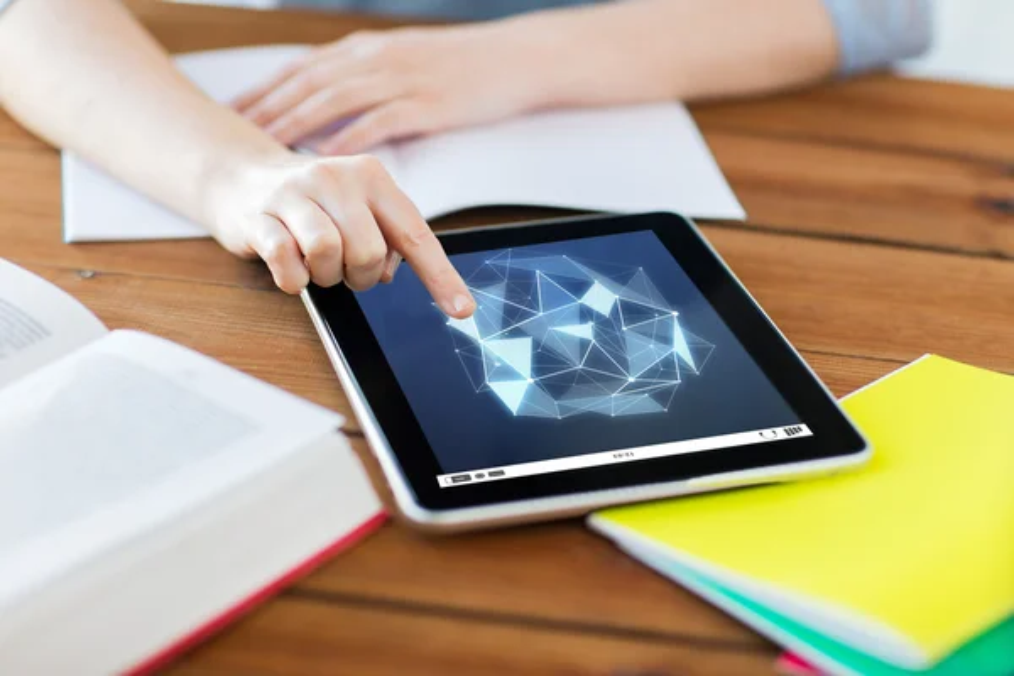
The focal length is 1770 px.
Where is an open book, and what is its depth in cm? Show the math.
Location: (458, 163)
Endpoints: (63, 168), (712, 158)
Apparent span = sqrt((712 - 63)**2 + (168 - 158)**2) = 649 px
True span ~ 34.5 cm
Depth = focal length * true span / apparent span = 1770 * 34.5 / 649 = 94.1 cm
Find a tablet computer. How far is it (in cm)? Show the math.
Location: (578, 376)
Endpoints: (335, 365), (827, 391)
Apparent span = sqrt((827 - 335)**2 + (391 - 365)**2) = 493 px
True span ~ 21.0 cm
Depth = focal length * true span / apparent span = 1770 * 21.0 / 493 = 75.4 cm
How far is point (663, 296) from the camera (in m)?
0.810
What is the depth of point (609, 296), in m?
0.807
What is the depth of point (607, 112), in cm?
102.2
